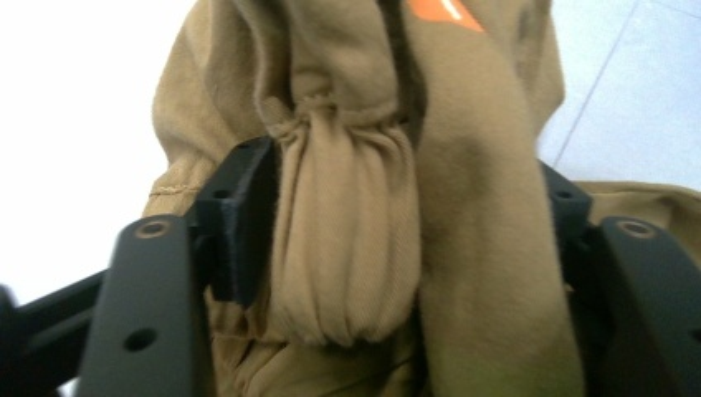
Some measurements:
Estimate the true distance between the surface at x=642, y=103 and the surface at x=136, y=110. Report lengths in centimeters. Reply in plain English. Approximately 19.1 centimeters.
From where this photo was taken, how far away is the surface at x=136, y=110? Report lengths in centimeters. Reply in plain English. Estimated at 13.9 centimeters.
I'd like to know the distance between the surface at x=237, y=32 and the surface at x=27, y=209. Report lengths in centimeters. Reply in plain English. They're about 11.0 centimeters apart.
please estimate depth for the surface at x=27, y=209
Report lengths in centimeters. Reply in plain English. The surface at x=27, y=209 sits about 12.7 centimeters away.
So how far away from us is the surface at x=642, y=103 in this picture? Report lengths in centimeters. Reply in plain English. 13.1 centimeters or so.
which one is more distant the surface at x=237, y=32 or the surface at x=104, y=166
Reply in plain English. Looks like the surface at x=104, y=166.
